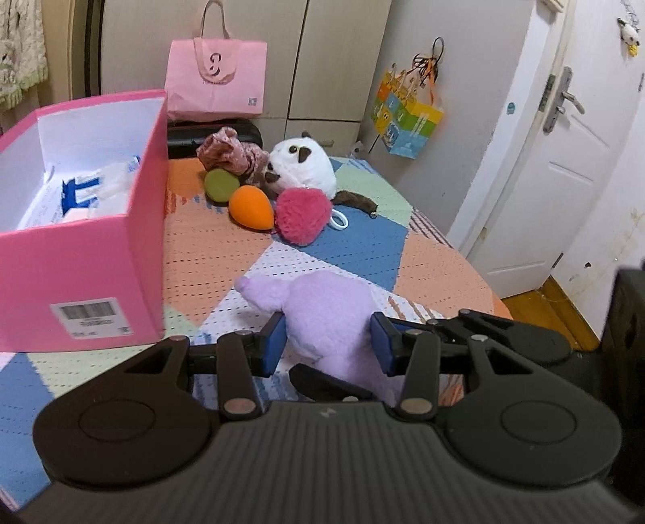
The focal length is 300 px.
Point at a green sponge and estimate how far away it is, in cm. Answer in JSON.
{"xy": [221, 184], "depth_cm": 30.4}
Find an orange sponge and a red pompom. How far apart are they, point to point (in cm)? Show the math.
Orange sponge: pixel (250, 208), depth ≈ 28.4 cm
Red pompom: pixel (303, 216), depth ≈ 28.4 cm
Offset across the image ≈ 5.3 cm
Depth offset = 28.4 - 28.4 = 0.0 cm
Straight-line distance = sqrt(offset across the image^2 + depth offset^2) = sqrt(5.3^2 + 0.0^2) = 5.3 cm
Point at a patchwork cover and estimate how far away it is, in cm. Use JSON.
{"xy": [363, 242], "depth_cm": 32.2}
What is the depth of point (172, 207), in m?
0.30
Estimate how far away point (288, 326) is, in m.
0.15
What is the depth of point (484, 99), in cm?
66.1
